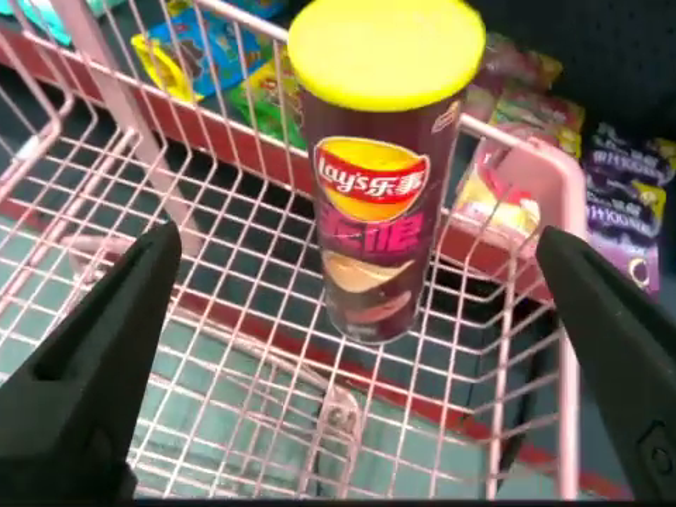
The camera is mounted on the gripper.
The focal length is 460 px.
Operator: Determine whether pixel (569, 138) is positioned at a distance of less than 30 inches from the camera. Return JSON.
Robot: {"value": true}
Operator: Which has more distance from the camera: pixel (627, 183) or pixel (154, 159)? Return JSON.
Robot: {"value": "pixel (627, 183)"}
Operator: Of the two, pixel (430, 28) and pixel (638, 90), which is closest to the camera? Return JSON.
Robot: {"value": "pixel (430, 28)"}
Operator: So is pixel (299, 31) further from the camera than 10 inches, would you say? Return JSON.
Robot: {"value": false}
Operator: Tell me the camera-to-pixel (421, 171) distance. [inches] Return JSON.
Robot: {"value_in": 7.1}
